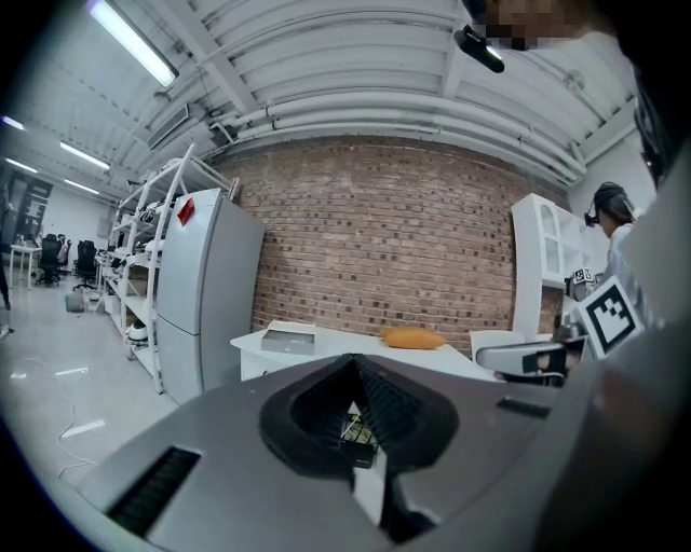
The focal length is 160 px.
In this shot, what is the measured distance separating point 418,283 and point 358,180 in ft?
3.110

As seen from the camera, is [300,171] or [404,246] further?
[300,171]

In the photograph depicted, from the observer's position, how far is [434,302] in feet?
3.558

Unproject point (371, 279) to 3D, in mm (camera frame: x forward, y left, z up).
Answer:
(1157, -168, -29)

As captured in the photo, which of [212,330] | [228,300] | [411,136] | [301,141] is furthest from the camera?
[301,141]

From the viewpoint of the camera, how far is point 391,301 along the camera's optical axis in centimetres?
112.6

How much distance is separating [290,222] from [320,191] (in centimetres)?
36.1

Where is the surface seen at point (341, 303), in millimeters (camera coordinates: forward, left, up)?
(1170, 49, -203)

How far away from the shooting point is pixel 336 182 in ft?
4.140

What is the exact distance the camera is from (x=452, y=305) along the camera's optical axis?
1.063 m

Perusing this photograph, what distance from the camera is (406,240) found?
114.7 cm

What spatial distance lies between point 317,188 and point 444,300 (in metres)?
1.346

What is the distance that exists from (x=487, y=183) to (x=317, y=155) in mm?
1590

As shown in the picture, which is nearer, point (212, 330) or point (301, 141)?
point (212, 330)

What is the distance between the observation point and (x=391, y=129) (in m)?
1.221

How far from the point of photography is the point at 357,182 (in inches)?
48.69

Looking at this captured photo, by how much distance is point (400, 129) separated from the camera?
47.33 inches

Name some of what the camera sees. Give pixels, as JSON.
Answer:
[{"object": "grey container", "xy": [288, 341]}]
